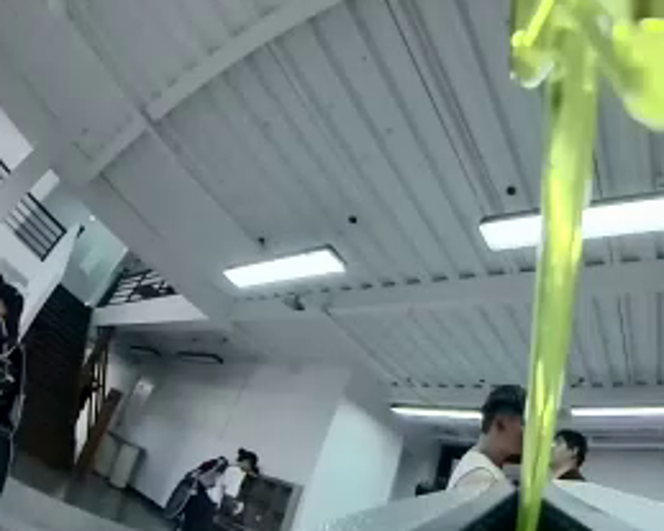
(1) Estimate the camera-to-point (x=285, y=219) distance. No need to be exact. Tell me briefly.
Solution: It's about 3.1 metres away.
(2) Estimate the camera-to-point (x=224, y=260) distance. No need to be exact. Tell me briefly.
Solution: It's about 4.1 metres away.
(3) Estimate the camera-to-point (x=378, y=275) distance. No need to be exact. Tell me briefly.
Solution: It's about 3.2 metres away.
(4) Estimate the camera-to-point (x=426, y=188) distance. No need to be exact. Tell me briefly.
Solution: It's about 2.3 metres away.
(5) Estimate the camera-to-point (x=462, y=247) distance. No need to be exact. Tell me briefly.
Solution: It's about 2.5 metres away.
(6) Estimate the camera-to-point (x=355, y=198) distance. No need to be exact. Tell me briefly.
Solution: It's about 2.6 metres away.
